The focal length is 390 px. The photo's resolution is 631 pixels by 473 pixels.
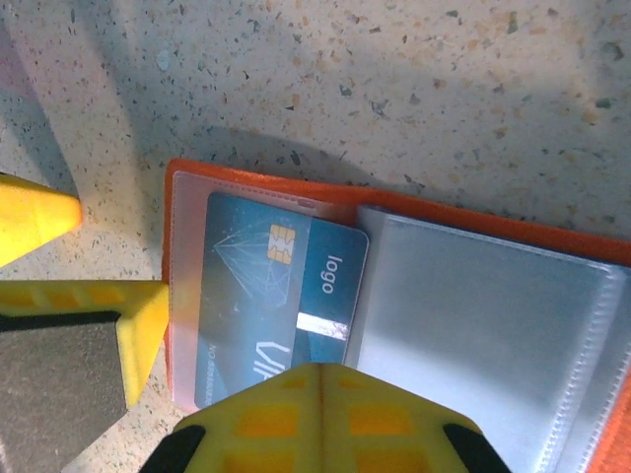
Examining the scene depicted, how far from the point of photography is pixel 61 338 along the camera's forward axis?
9.4cm

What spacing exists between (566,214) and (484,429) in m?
0.059

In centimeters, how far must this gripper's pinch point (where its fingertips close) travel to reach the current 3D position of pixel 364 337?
2.3

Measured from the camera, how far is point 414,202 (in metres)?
0.107

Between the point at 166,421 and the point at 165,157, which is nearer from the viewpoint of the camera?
the point at 165,157

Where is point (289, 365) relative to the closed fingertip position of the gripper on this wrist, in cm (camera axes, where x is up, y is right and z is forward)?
(-0.5, -1.0, 3.0)

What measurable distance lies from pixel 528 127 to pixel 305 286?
0.071 m

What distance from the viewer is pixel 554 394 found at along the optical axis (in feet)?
0.304

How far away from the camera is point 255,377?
0.130m

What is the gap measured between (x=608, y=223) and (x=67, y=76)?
8.81 inches

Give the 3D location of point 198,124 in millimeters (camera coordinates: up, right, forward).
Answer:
(44, -45, 146)

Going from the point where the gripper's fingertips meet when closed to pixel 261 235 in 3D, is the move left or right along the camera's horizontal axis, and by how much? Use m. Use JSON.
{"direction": "left", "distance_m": 0.018}

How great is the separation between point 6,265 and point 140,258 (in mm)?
150

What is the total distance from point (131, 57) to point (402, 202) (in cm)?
13.1

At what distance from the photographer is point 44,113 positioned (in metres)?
0.201

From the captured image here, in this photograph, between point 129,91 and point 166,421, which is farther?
point 166,421

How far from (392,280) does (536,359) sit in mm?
39

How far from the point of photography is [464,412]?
0.337 feet

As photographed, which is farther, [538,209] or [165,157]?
[165,157]

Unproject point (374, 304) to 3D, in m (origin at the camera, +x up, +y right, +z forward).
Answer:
(-0.018, 0.016, 0.108)

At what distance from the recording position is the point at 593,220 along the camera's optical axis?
0.089m

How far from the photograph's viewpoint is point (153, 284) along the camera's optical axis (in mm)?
134

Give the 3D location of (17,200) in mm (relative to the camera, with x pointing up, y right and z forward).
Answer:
(18, -138, 176)

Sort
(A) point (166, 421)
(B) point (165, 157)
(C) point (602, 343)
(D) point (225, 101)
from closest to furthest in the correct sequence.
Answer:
(C) point (602, 343) → (D) point (225, 101) → (B) point (165, 157) → (A) point (166, 421)

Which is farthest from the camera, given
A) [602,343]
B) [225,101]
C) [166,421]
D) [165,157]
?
[166,421]

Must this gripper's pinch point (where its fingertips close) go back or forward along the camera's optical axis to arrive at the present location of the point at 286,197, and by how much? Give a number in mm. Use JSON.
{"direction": "forward", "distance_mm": 20}

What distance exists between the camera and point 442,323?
0.333ft
